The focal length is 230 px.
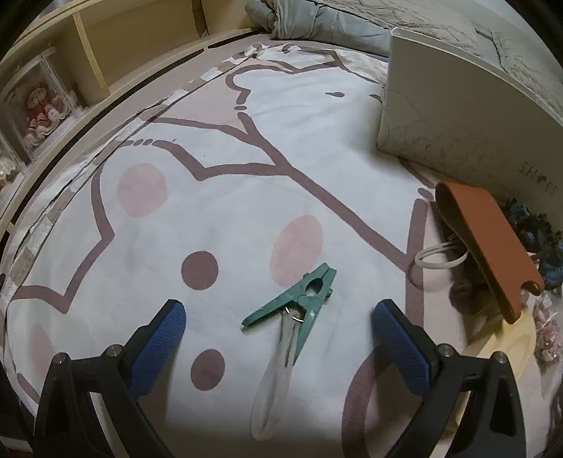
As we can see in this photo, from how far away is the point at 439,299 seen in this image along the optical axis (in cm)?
10.3

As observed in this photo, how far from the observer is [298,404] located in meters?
0.08

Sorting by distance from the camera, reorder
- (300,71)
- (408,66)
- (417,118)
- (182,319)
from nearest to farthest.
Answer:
(182,319) < (408,66) < (417,118) < (300,71)

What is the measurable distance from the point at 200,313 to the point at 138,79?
547mm

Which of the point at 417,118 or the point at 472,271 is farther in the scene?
the point at 417,118

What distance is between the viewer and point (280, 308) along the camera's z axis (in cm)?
10.6

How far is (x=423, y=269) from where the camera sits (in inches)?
4.53

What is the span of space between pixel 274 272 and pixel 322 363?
5.3 centimetres

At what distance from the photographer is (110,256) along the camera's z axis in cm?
12.1

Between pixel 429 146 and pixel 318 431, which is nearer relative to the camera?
pixel 318 431

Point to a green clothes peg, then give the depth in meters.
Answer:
(298, 302), 0.106 meters

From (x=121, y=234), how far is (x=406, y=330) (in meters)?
0.18

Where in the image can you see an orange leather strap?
(491, 243)

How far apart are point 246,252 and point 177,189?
75mm

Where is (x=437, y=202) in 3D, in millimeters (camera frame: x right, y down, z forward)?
(113, -20, 136)

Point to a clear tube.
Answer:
(276, 373)

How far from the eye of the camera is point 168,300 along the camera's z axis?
99 millimetres

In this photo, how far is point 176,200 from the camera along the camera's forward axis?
5.80 inches

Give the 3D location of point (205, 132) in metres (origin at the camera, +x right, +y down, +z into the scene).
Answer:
(-0.071, -0.092, 0.194)

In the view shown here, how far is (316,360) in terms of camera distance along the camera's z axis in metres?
0.09
